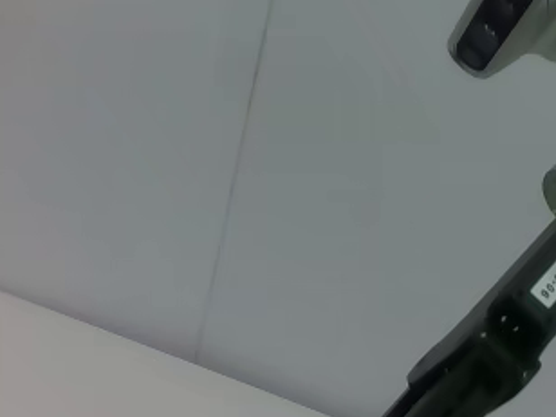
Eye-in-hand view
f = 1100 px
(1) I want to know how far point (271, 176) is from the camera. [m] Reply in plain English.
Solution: 0.949 m.
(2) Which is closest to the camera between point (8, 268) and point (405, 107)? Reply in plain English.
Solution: Point (405, 107) is nearer.
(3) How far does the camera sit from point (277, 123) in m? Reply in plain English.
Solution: About 0.947 m from the camera.
